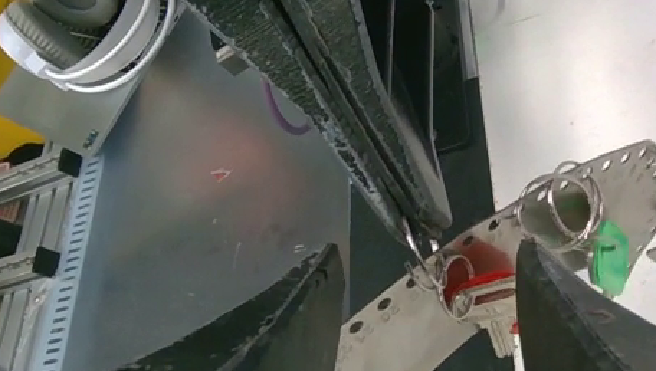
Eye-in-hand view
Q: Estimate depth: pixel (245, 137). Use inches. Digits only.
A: 25.4
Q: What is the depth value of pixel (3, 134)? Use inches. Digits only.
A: 93.0
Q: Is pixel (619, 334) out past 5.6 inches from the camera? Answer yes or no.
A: No.
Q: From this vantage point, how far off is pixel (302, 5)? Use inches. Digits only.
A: 6.3
